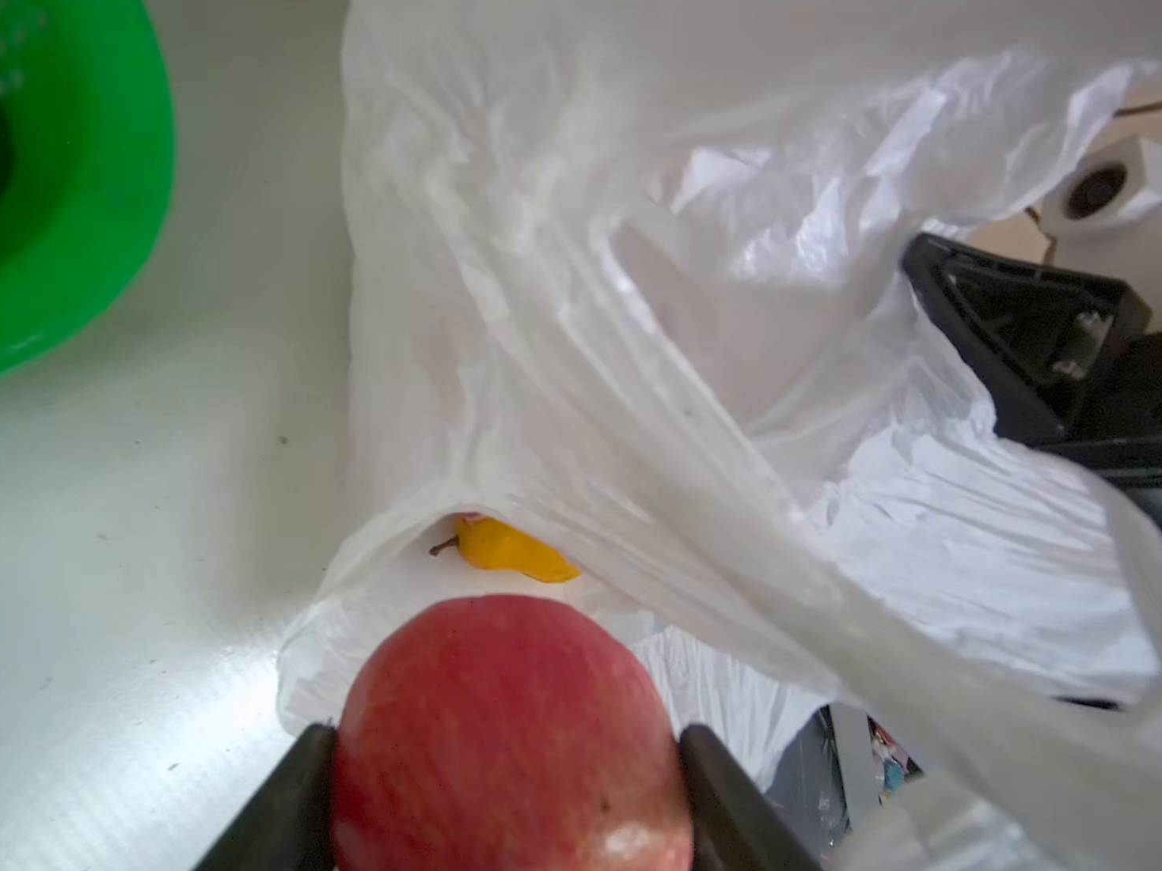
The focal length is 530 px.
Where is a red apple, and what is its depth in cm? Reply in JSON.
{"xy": [508, 793], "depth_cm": 6.7}
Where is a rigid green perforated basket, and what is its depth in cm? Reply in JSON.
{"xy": [49, 268], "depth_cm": 11.7}
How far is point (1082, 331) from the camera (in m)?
0.194
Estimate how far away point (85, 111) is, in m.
0.126
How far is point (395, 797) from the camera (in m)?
0.069
